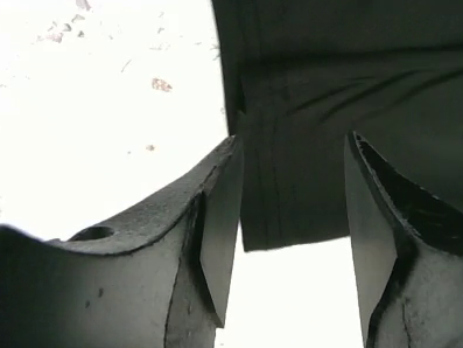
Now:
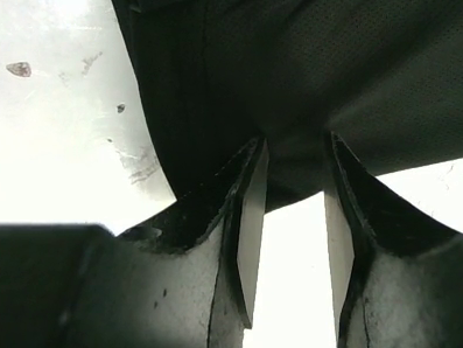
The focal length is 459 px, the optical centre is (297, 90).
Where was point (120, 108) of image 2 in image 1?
hidden
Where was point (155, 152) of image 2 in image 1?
hidden
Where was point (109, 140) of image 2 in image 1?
hidden
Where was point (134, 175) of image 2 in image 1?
hidden
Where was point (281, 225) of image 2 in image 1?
[291, 262]
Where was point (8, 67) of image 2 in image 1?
[145, 147]
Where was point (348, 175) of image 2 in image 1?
on the gripper
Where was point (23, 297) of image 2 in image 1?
on the gripper
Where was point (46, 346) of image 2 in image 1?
on the gripper
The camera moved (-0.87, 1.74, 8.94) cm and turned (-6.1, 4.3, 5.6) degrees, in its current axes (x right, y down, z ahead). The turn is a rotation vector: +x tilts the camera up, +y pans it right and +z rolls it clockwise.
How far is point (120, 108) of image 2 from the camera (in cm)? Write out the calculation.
Match in image 1: hidden, so can't triangulate
Depth: about 13.2 cm
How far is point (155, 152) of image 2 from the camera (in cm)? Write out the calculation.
Match in image 1: hidden, so can't triangulate
Depth: about 14.3 cm
